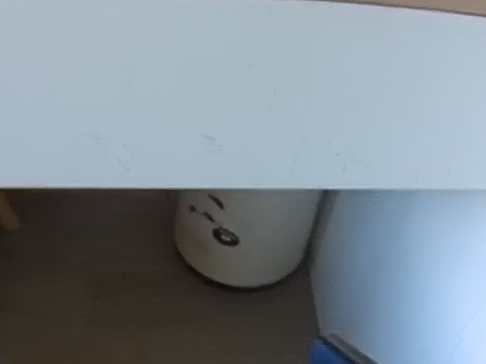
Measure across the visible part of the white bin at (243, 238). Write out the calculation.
Actual span ≈ 23.0 cm
Opposite edges: (175, 239), (308, 239)
Span in pixels = 308 - 175 = 133 px
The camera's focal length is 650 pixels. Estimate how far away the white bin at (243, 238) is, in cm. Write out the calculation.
Depth = focal length · actual span / span in pixels = 650 · 23.0 / 133 = 112.4 cm
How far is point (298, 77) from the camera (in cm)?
37.5
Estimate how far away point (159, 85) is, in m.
0.379
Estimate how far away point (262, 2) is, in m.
0.338
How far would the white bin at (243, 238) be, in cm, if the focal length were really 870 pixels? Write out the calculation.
Depth = focal length · actual span / span in pixels = 870 · 23.0 / 133 = 150.5 cm
